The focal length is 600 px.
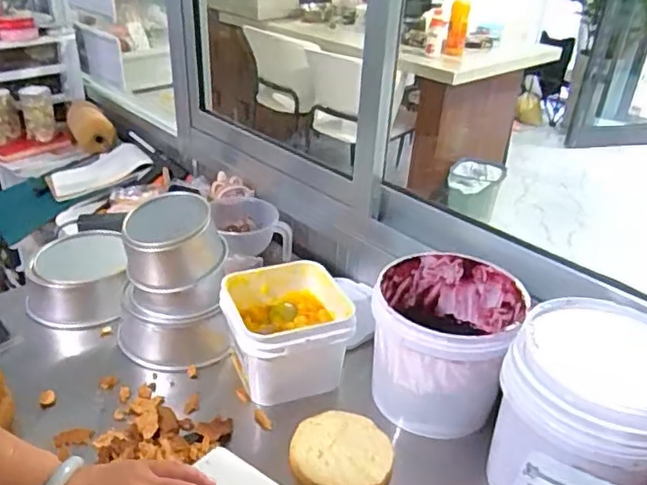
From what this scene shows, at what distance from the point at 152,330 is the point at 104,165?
0.682 meters

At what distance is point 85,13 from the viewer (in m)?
1.735

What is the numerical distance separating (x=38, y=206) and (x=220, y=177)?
501 millimetres

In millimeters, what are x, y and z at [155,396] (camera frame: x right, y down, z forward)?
(-247, 226, 849)

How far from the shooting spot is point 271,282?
0.929 meters

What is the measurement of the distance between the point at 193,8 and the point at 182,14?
0.029 metres

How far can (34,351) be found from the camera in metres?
0.956

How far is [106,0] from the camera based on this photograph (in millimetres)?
1682

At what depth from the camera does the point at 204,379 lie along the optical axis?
910 millimetres

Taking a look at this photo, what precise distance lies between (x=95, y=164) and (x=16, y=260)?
1.795 feet

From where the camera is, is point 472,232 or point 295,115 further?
point 295,115

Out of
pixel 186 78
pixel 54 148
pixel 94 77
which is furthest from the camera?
pixel 94 77

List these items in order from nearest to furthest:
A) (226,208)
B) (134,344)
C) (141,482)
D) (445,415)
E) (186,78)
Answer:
(141,482)
(445,415)
(134,344)
(226,208)
(186,78)

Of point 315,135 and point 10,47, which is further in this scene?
point 315,135

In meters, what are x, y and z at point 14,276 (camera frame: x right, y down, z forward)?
(-0.994, 0.109, 1.855)

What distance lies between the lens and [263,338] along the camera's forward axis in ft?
2.594

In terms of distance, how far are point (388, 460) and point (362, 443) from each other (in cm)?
4.0

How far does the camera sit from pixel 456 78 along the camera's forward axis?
8.260 feet

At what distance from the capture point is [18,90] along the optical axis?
1610mm

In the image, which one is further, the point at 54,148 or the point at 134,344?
the point at 54,148

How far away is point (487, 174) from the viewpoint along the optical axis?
2709 mm

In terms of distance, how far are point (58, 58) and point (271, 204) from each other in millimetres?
922

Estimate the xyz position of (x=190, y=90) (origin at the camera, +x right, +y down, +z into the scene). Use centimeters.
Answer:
(-30.4, -33.9, 138.7)
